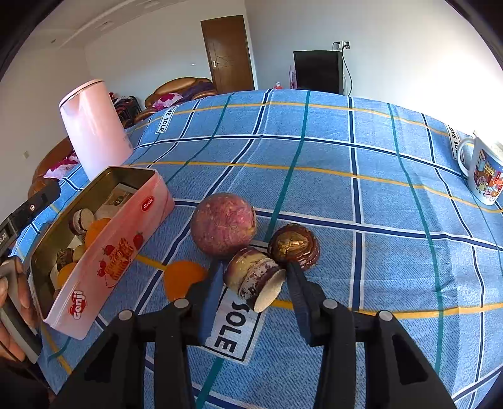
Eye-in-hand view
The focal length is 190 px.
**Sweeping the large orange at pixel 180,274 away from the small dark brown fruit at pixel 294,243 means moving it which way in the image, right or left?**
left

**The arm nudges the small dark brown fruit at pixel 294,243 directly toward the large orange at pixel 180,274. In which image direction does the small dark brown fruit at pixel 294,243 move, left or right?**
left

